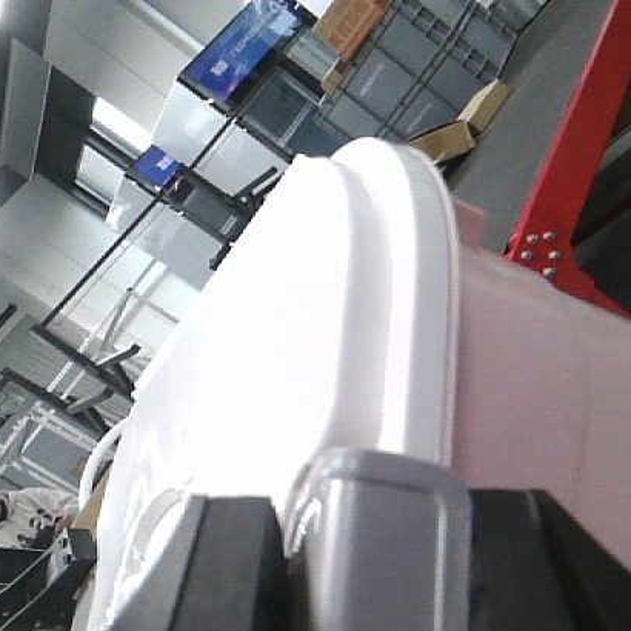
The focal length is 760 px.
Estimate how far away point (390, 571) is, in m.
0.090
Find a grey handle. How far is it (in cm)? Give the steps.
Location: (383, 599)
Edges: (292, 593), (466, 596)
Size in the image = √((466 − 292)² + (596 − 593)²) = 174 px
True size ≈ 2.2 cm
Depth = focal length × true size / size in the image = 760 × 2.2 / 174 = 9.6 cm
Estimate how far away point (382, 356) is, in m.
0.136
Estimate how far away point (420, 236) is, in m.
0.150
